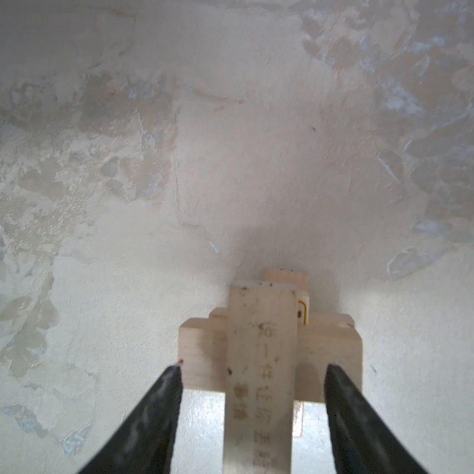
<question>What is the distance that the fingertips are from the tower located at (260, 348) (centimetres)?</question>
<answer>1.4 cm.</answer>
